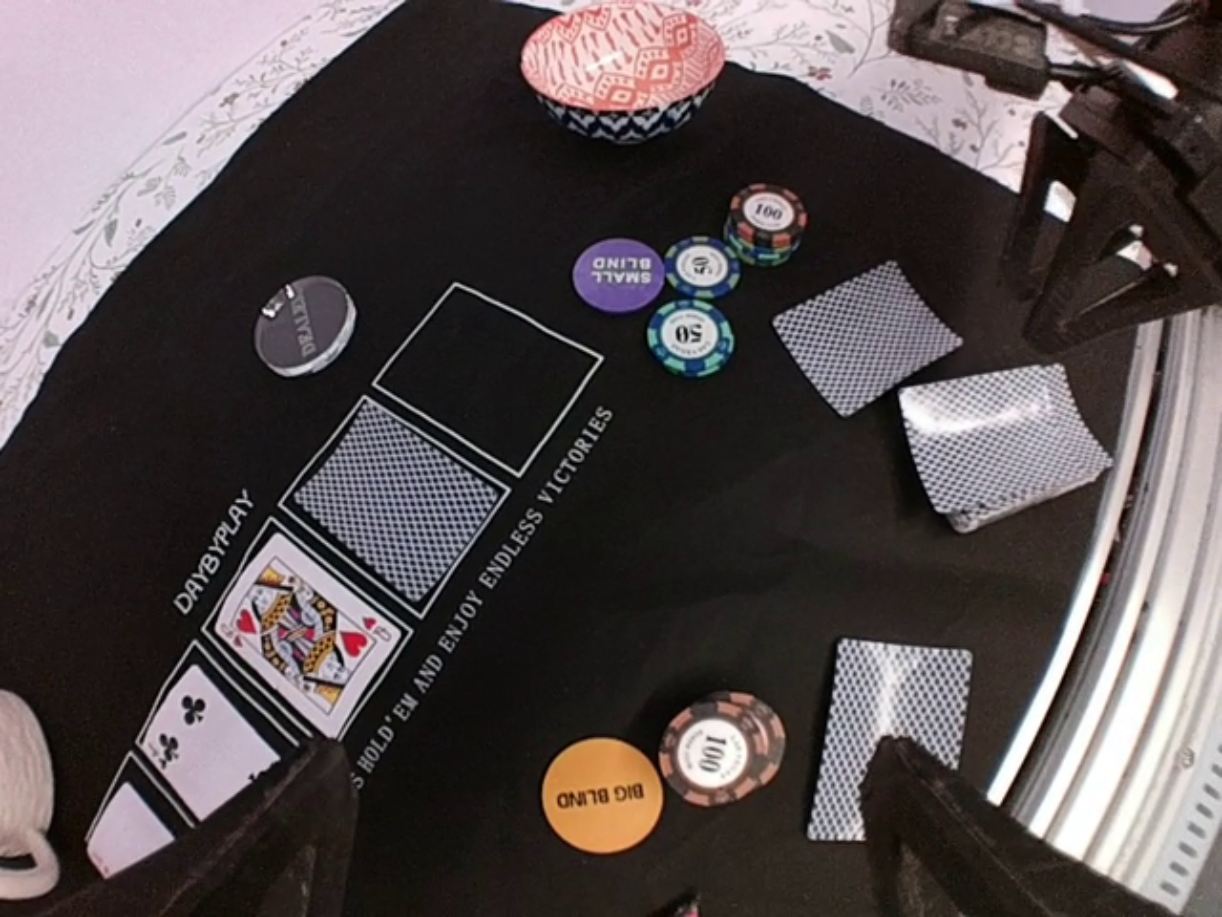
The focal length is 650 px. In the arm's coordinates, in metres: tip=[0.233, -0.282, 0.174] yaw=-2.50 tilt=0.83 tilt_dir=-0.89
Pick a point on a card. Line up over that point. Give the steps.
Card: pixel (308, 635)
Spot straight below the gripper: (628, 732)
Error right in the picture ≈ -0.143 m
Error up in the picture ≈ 0.036 m
Picture right, in the arm's axes = (cos(yaw), sin(yaw)) = (cos(-2.50), sin(-2.50)) = (-0.801, -0.598)
Picture up, in the arm's axes = (-sin(yaw), cos(yaw)) = (0.598, -0.801)
Move = error right · picture right + error up · picture up = -0.143 · (-0.801, -0.598) + 0.036 · (0.598, -0.801) = (0.136, 0.057) m
New position = tip + move = (0.233, -0.282) + (0.136, 0.057) = (0.369, -0.225) m
Length of the move = √(0.136² + 0.057²) = 0.147 m
Lined up to begin with (within 0.02 m)? 0.147 ≥ 0.02, so no
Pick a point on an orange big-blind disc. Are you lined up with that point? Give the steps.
Orange big-blind disc: pixel (600, 784)
Spot straight below the gripper: (628, 732)
Error right in the picture ≈ -0.011 m
Error up in the picture ≈ -0.022 m
Picture right, in the arm's axes = (cos(yaw), sin(yaw)) = (cos(-2.50), sin(-2.50)) = (-0.801, -0.598)
Picture up, in the arm's axes = (-sin(yaw), cos(yaw)) = (0.598, -0.801)
Move = error right · picture right + error up · picture up = -0.011 · (-0.801, -0.598) + (-0.022) · (0.598, -0.801) = (-0.004, 0.024) m
New position = tip + move = (0.233, -0.282) + (-0.004, 0.024) = (0.229, -0.258) m
Length of the move = √((-0.004)² + 0.024²) = 0.024 m
Lined up (within 0.02 m)? 0.024 ≥ 0.02, so no
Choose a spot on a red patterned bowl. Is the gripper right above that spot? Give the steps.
Red patterned bowl: pixel (621, 71)
Spot straight below the gripper: (628, 732)
Error right in the picture ≈ 0.004 m
Error up in the picture ≈ 0.379 m
Picture right, in the arm's axes = (cos(yaw), sin(yaw)) = (cos(-2.50), sin(-2.50)) = (-0.801, -0.598)
Picture up, in the arm's axes = (-sin(yaw), cos(yaw)) = (0.598, -0.801)
Move = error right · picture right + error up · picture up = 0.004 · (-0.801, -0.598) + 0.379 · (0.598, -0.801) = (0.223, -0.306) m
New position = tip + move = (0.233, -0.282) + (0.223, -0.306) = (0.456, -0.588) m
Length of the move = √(0.223² + (-0.306)²) = 0.379 m
Lined up (within 0.02 m)? 0.379 ≥ 0.02, so no
